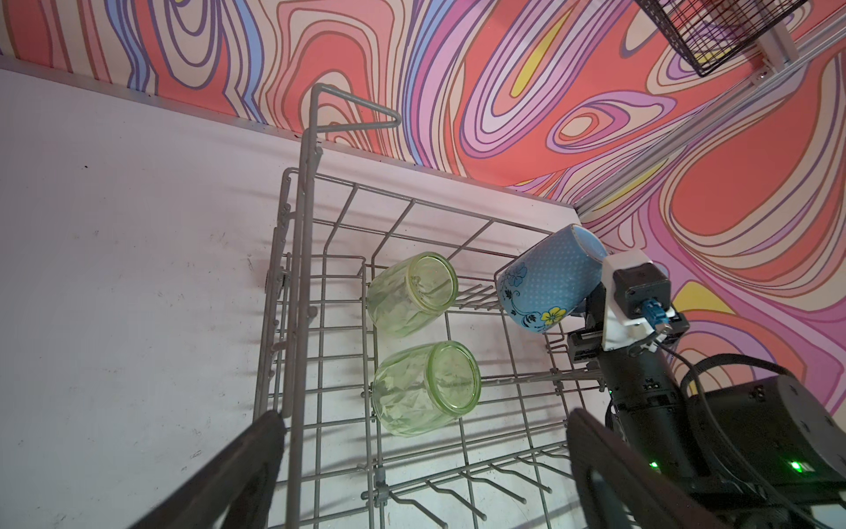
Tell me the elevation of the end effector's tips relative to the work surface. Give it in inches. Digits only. 11.0
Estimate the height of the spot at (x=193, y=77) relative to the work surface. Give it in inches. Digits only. 1.0
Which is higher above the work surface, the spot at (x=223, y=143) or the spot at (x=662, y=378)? spot at (x=662, y=378)
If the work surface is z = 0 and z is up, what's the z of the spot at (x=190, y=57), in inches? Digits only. 2.0
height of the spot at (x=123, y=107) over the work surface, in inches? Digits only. 0.0
